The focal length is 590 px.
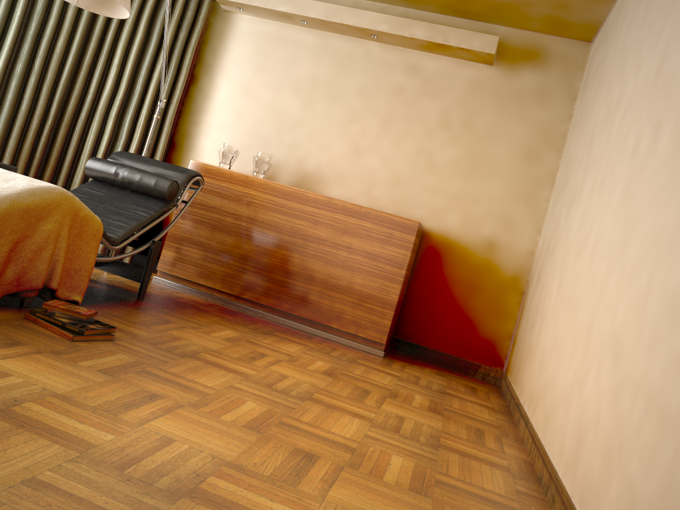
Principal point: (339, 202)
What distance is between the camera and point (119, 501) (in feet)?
3.79

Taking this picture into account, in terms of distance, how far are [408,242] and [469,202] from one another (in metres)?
0.67

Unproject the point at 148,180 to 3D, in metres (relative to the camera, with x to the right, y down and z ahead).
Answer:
(-1.10, -0.12, 3.35)

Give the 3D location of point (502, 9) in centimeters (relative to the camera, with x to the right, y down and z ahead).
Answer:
(112, -132, 403)

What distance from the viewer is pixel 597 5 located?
11.9ft

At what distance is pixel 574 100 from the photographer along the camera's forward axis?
412 centimetres

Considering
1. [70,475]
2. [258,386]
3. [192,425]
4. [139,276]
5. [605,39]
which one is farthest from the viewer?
[605,39]

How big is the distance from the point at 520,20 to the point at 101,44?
3.00 m

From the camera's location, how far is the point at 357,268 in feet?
12.5

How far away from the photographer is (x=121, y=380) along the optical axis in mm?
1866

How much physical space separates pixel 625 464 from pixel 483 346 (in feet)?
9.00

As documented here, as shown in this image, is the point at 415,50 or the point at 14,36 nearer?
the point at 14,36

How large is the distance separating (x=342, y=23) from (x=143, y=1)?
4.94 ft

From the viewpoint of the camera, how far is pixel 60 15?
13.2ft

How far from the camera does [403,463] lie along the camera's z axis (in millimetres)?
1855

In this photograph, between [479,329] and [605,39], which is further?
[479,329]

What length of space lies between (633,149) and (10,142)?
373cm

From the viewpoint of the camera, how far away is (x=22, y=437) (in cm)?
130

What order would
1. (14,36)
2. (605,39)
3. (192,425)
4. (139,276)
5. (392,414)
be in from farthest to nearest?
(14,36) > (605,39) > (139,276) > (392,414) > (192,425)

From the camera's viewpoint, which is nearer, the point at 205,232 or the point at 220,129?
the point at 205,232

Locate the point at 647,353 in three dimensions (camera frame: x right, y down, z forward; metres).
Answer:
(0.73, 0.36, 1.39)

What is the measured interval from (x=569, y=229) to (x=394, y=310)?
1.25 meters

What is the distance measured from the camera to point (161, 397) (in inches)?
71.4
